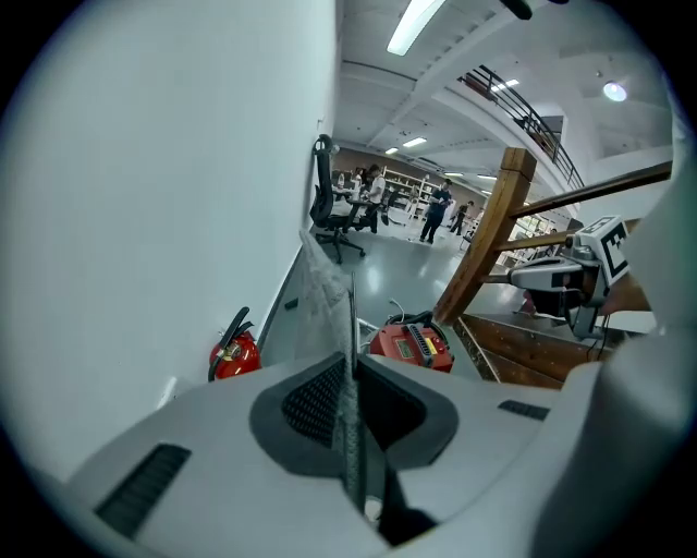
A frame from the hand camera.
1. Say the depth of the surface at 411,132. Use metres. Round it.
3.28 m
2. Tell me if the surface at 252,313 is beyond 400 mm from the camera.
yep
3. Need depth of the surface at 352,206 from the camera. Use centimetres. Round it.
143 cm
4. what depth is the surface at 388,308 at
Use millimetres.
1251 mm
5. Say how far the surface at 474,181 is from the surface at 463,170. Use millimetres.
573 mm
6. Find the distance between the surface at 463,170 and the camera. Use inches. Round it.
164 in
